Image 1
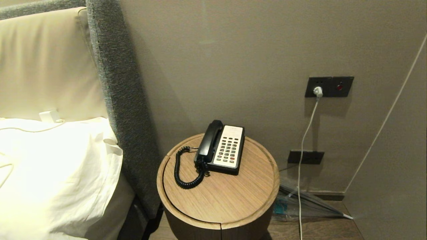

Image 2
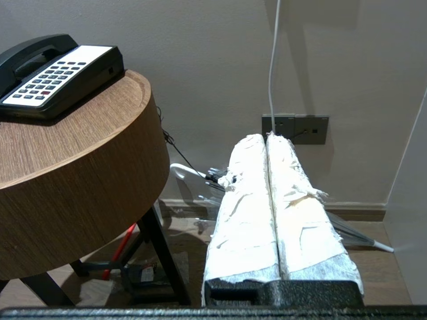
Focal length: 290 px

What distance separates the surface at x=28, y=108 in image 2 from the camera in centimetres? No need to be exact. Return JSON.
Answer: {"result_cm": 44}
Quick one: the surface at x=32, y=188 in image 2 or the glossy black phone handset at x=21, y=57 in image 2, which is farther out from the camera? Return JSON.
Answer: {"result": "glossy black phone handset at x=21, y=57 in image 2"}
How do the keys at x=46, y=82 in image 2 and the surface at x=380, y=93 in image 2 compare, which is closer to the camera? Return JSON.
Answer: {"result": "keys at x=46, y=82 in image 2"}
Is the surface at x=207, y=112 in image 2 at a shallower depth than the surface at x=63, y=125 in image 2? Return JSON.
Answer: {"result": false}
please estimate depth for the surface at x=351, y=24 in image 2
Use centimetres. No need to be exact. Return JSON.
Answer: {"result_cm": 57}
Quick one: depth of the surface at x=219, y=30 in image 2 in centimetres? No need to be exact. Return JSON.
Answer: {"result_cm": 62}
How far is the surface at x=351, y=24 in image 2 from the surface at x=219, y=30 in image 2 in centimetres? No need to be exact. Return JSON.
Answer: {"result_cm": 28}
